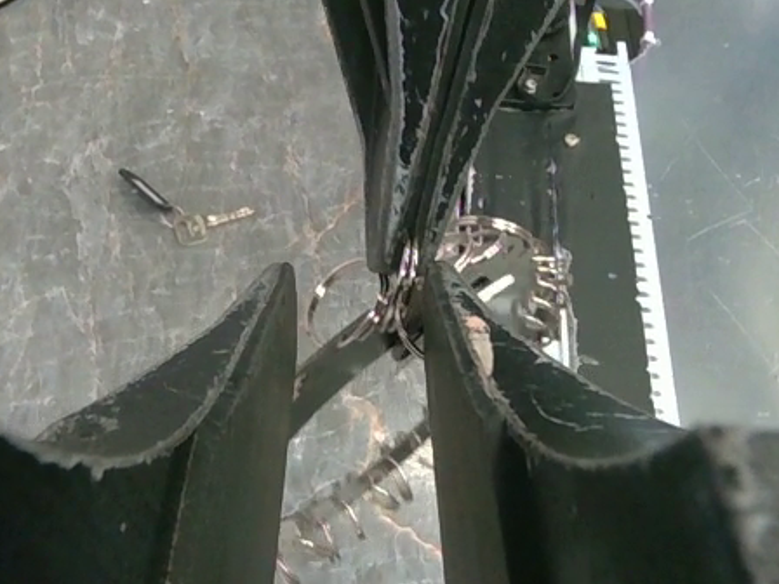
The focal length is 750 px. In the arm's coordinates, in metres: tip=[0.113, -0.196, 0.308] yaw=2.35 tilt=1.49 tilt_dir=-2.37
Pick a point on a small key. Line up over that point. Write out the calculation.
Small key: pixel (188, 225)
Spot straight below the gripper: (359, 542)
Offset right in the picture: about -0.113 m
Offset up in the picture: about 0.196 m
Picture right, in the arm's axes = (cos(yaw), sin(yaw)) = (cos(2.35), sin(2.35)) = (-0.703, 0.711)
Picture up, in the arm's axes = (-sin(yaw), cos(yaw)) = (-0.711, -0.703)
Move = offset right * picture right + offset up * picture up = -0.113 * (-0.703, 0.711) + 0.196 * (-0.711, -0.703) = (-0.060, -0.218) m
Target = tip + move = (0.113, -0.196) + (-0.060, -0.218) = (0.053, -0.414) m
Distance to move = sqrt((-0.060)^2 + (-0.218)^2) = 0.226 m
Lined up before moving (within 0.02 m)? 0.226 >= 0.02, so no
